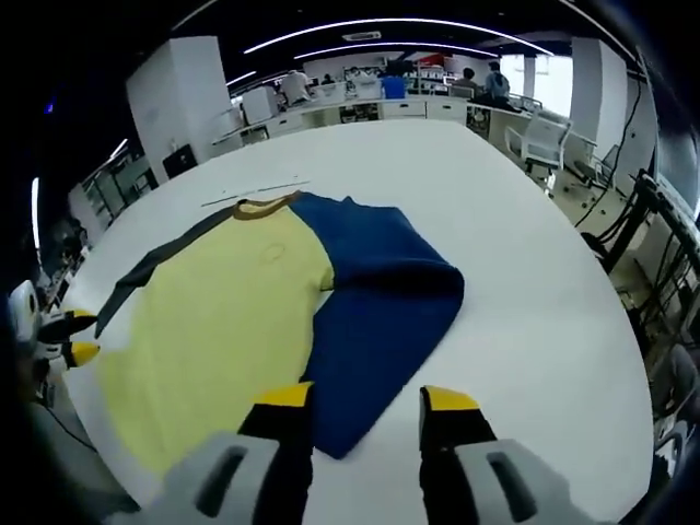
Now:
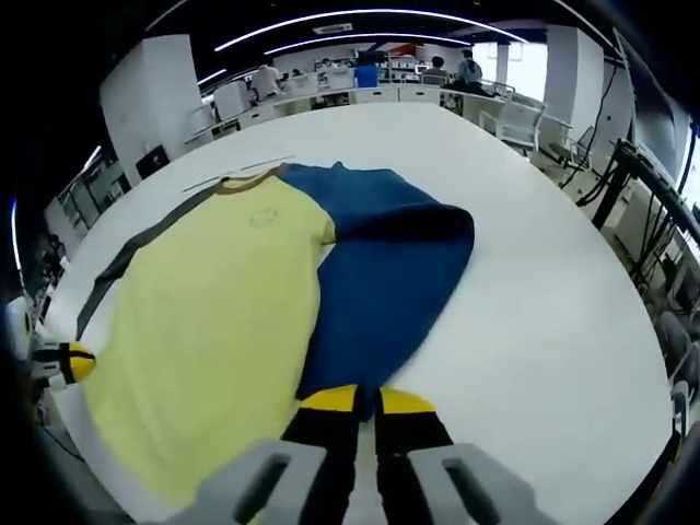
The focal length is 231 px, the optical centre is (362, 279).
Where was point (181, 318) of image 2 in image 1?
[194, 344]
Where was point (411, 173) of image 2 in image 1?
[421, 212]
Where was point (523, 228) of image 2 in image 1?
[525, 281]
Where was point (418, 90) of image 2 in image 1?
[445, 103]
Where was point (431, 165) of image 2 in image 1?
[442, 202]
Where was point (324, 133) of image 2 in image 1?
[343, 155]
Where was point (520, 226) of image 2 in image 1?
[521, 279]
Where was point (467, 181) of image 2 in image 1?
[476, 222]
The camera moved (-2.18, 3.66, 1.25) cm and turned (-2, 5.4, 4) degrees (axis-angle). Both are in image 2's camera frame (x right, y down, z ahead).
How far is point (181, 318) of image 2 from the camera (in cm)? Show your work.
Match in image 1: (194, 344)
Lens distortion: too large to triangulate
Depth ≈ 15.2 cm
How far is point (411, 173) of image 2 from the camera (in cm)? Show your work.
Match in image 1: (421, 212)
Lens distortion: too large to triangulate
Depth ≈ 26.9 cm
